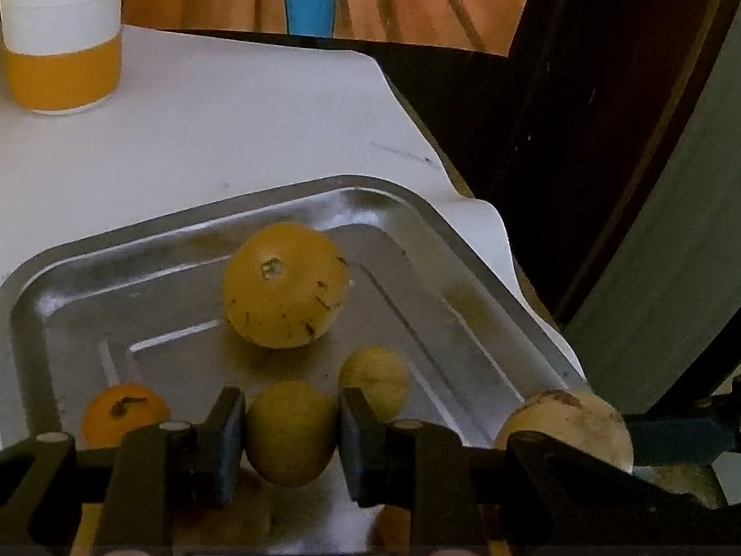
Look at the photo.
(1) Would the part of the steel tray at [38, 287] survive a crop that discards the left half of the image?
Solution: no
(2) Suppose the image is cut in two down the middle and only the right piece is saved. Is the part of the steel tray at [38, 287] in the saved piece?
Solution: no
